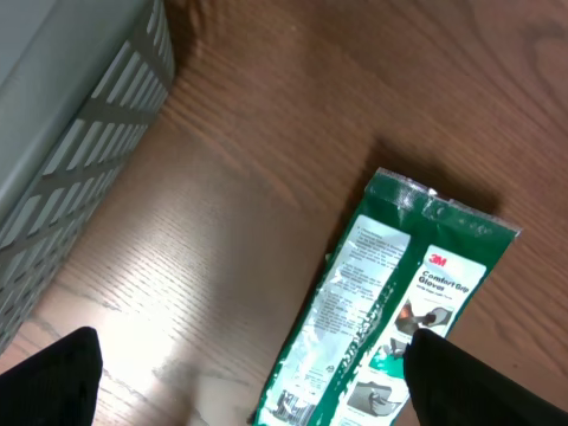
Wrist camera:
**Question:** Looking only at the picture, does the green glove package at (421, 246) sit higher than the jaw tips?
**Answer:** Yes

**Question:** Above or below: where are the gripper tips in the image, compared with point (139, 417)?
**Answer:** Above

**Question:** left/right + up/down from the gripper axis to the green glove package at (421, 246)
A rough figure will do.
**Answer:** Right 15 centimetres; down 10 centimetres

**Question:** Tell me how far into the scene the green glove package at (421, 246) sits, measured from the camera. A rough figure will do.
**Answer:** 34 centimetres

